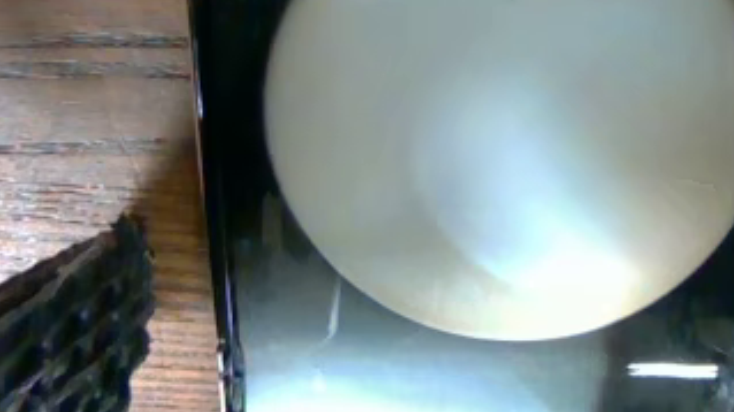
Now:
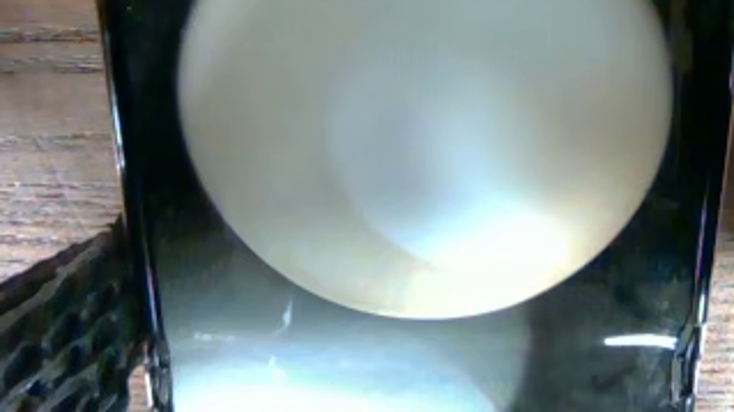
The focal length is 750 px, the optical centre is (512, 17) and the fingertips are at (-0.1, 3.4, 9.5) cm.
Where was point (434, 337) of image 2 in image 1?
[509, 359]
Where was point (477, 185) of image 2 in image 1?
[556, 206]
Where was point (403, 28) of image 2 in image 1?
[490, 43]
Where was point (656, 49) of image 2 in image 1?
out of view
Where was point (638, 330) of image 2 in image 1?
[720, 361]
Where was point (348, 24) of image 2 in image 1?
[436, 38]
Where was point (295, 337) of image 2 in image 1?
[368, 352]
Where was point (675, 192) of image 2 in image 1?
out of view
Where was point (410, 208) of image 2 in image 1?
[489, 227]
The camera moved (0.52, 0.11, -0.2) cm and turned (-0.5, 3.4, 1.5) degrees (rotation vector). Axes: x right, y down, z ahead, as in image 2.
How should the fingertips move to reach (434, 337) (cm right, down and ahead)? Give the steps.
In image 1: (509, 359)
Lens distortion: small
Corrected for the turn = (509, 359) rotated by (0.5, -3.4, -1.5) degrees = (473, 352)
Parallax in x = 473 - 434 = 39 px
Pixels from centre = 473 - 512 = -39 px
Depth = (focal length · move right - pixels from centre · move ahead) / parallax = (750 · 0.52 - (-39) · (-0.2)) / 39 = (390 - 7.8) / 39 = 382.2 / 39 = 9.8 cm
Right of the camera = (x - centre x) · depth / focal length = (434 - 512) · 9.8 / 750 = -1.0 cm
Down from the camera = (y - centre y) · depth / focal length = (337 - 17) · 9.8 / 750 = 4.2 cm
Offset = (right, down, depth) - fingertips = (-1.0, 4.2, 9.8) - (-0.1, 3.4, 9.5) = (-0.9, 0.8, 0.3) cm
Would the fingertips close on that exact spot? yes
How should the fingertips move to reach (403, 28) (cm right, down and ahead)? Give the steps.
In image 1: (490, 43)
Lens distortion: small
Corrected for the turn = (490, 43) rotated by (0.5, -3.4, -1.5) degrees = (446, 38)
Parallax in x = 446 - 403 = 43 px
Pixels from centre = 446 - 512 = -66 px
Depth = (focal length · move right - pixels from centre · move ahead) / parallax = (750 · 0.52 - (-66) · (-0.2)) / 43 = (390 - 13.2) / 43 = 376.8 / 43 = 8.8 cm
Right of the camera = (x - centre x) · depth / focal length = (403 - 512) · 8.8 / 750 = -1.3 cm
Down from the camera = (y - centre y) · depth / focal length = (28 - 17) · 8.8 / 750 = 0.1 cm
Offset = (right, down, depth) - fingertips = (-1.3, 0.1, 8.8) - (-0.1, 3.4, 9.5) = (-1.2, -3.3, -0.7) cm
Would the fingertips close on that exact spot? no
